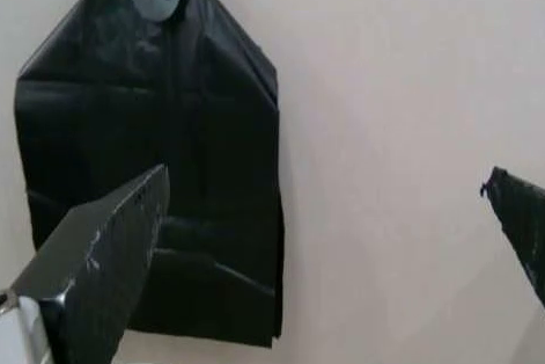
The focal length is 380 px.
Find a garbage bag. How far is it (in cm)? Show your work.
Location: (147, 78)
Endpoints: (17, 125), (278, 114)
Size in the image = sqrt((278 - 17)^2 + (125 - 114)^2) = 261 px
True size ≈ 29.9 cm
Distance = focal length * true size / size in the image = 380 * 29.9 / 261 = 43.5 cm
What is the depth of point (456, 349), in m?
0.570
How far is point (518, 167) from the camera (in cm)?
50.1
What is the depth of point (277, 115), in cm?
41.8
